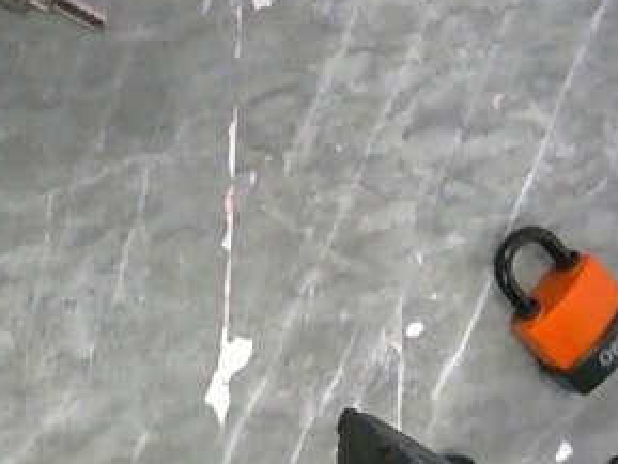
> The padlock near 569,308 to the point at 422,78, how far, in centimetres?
11.2 cm
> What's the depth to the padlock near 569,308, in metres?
0.396 m
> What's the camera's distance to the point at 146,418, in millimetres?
326 mm
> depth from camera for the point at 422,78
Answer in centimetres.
36.9 cm
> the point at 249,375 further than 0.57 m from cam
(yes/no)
no
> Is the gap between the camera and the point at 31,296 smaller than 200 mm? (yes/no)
no
